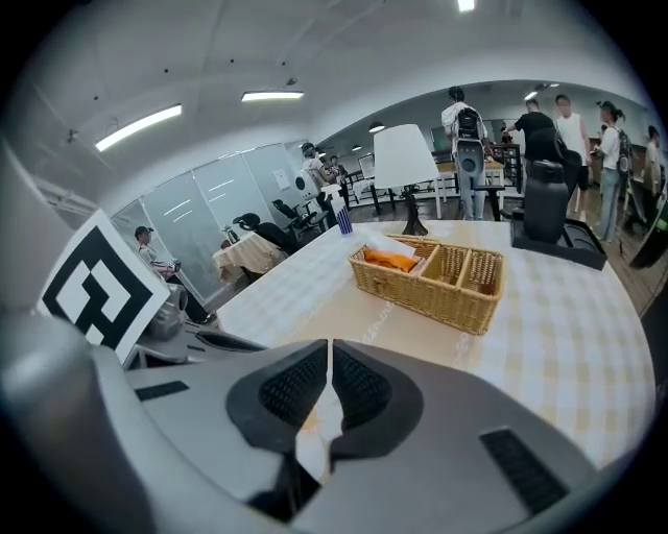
1. What's the distance to the tissues at (391, 248) from the camera position? Tell me briefly.
Around 1.1ft.
2. What's the distance to the spot at (380, 335) from the camera position? Tell me briefly.
Around 0.9ft.
3. What's the distance to the wicker holder at (423, 287) from the camera position? Tell me briefly.
Around 0.8ft.
4. What's the distance to the spot at (367, 126) from the camera position? Tell me briefly.
Around 11.4ft.
5. What's the distance to the spot at (205, 309) from the camera position? Tell me briefly.
Around 8.0ft.
6. What's the distance to the spot at (335, 127) from the camera position? Tell me briefly.
Around 11.5ft.
7. From where this photo was taken, how far away is the spot at (256, 361)? Tell me briefly.
0.2ft, roughly.
8. When you look at this photo, can you tell me which of the two, the spot at (252, 282) or the spot at (358, 145), is positioned farther away from the camera that took it? Answer in a sentence.
The spot at (358, 145) is the farther one.
